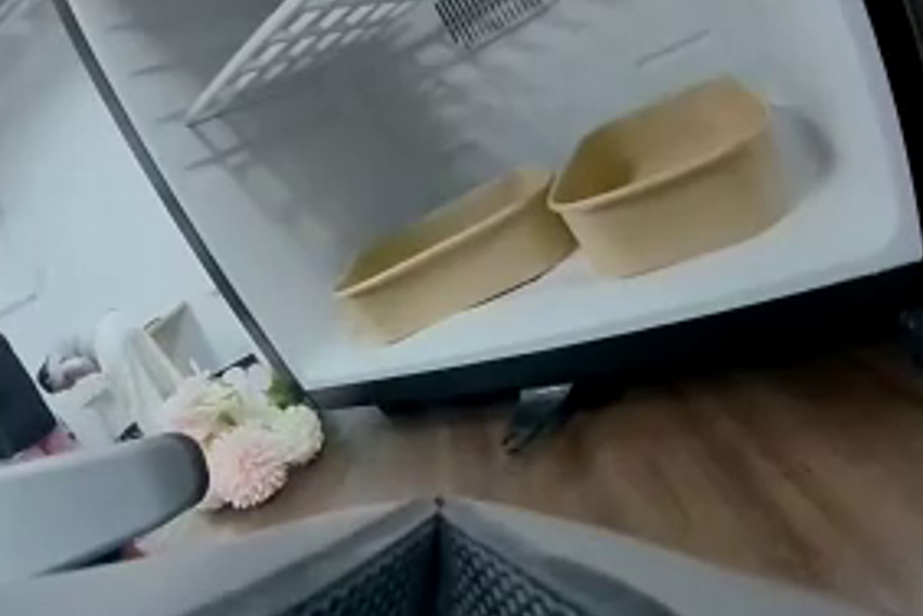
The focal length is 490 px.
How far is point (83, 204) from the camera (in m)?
3.459
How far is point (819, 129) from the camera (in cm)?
22.9
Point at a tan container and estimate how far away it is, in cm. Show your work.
Pixel: (499, 237)
Edge pixels: (353, 310), (549, 212)
Apparent span = √((549 − 353)² + (310 − 212)²) = 219 px
True span ≈ 14.0 cm
Depth = focal length × true span / apparent span = 490 × 14.0 / 219 = 31.3 cm
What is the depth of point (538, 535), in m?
0.088
